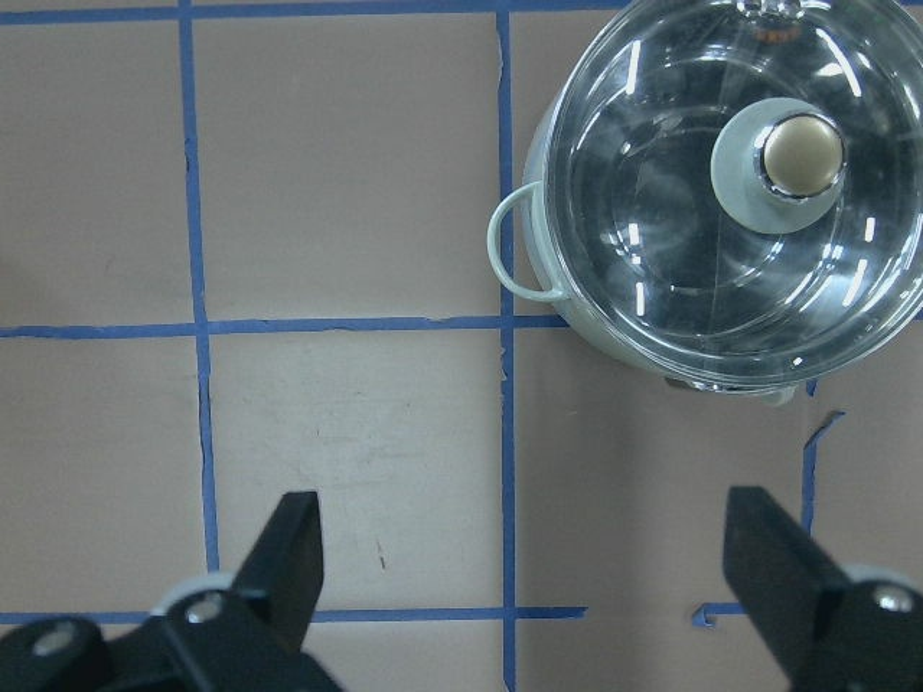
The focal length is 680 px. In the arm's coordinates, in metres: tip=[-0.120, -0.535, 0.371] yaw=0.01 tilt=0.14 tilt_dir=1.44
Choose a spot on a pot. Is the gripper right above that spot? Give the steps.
Pot: pixel (690, 198)
Spot straight below the gripper: (490, 361)
Error right in the image: about 0.140 m
Error up in the image: about 0.118 m
Image right, in the arm's axes = (cos(yaw), sin(yaw)) = (cos(0.01), sin(0.01)) = (1.000, 0.010)
Image up, in the arm's axes = (-sin(yaw), cos(yaw)) = (-0.010, 1.000)
Move = error right * image right + error up * image up = 0.140 * (1.000, 0.010) + 0.118 * (-0.010, 1.000) = (0.139, 0.119) m
Goal = tip + move = (-0.120, -0.535) + (0.139, 0.119) = (0.019, -0.416) m
Length of the move = sqrt(0.139^2 + 0.119^2) = 0.183 m
Lined up (within 0.02 m)? 0.183 >= 0.02, so no
